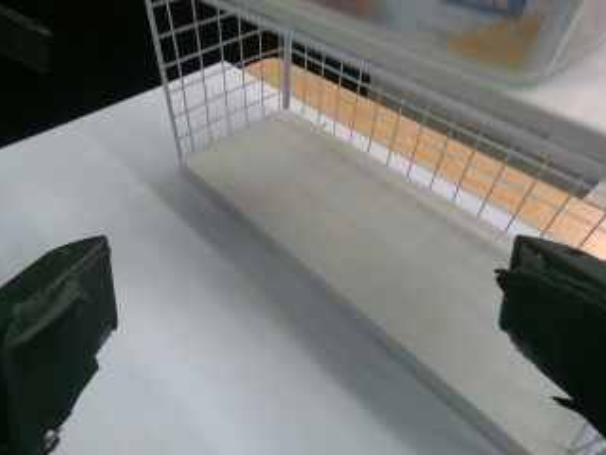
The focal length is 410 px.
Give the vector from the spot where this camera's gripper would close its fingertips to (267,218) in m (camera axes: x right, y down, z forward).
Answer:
(-0.032, -0.014, 0.258)

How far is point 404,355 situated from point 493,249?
12.8 centimetres

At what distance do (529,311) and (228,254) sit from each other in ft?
0.968

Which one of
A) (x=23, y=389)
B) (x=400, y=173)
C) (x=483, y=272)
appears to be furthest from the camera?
(x=400, y=173)

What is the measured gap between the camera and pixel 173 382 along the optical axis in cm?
28.0

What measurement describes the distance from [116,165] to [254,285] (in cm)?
22.5

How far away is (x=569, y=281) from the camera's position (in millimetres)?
77

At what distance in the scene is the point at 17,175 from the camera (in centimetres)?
42.0

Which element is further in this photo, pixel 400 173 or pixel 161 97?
pixel 161 97

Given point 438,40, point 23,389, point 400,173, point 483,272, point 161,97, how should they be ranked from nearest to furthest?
1. point 23,389
2. point 438,40
3. point 483,272
4. point 400,173
5. point 161,97

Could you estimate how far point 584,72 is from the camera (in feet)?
0.556

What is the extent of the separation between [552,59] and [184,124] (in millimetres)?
421

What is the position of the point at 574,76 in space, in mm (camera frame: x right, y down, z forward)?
(105, -59, 167)

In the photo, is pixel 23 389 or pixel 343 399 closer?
pixel 23 389

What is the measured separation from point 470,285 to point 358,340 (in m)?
0.098

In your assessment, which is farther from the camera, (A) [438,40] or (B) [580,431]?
(B) [580,431]

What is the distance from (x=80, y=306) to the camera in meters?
0.073

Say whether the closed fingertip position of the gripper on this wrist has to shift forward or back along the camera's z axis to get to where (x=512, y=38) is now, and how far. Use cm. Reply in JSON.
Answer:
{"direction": "forward", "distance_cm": 3.7}

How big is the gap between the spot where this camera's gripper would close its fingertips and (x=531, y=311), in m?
0.054

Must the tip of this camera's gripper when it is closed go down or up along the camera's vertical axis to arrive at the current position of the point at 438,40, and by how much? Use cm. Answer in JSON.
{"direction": "up", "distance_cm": 8.0}

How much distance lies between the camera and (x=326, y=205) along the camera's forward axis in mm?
383

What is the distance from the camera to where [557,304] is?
78 mm

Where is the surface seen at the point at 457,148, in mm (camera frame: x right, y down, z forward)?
(182, -94, 504)

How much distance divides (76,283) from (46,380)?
0.017 meters

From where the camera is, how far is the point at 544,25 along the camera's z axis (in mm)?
144

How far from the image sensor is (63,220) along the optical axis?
0.378m

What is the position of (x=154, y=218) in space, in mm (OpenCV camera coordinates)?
(-143, -8, 385)
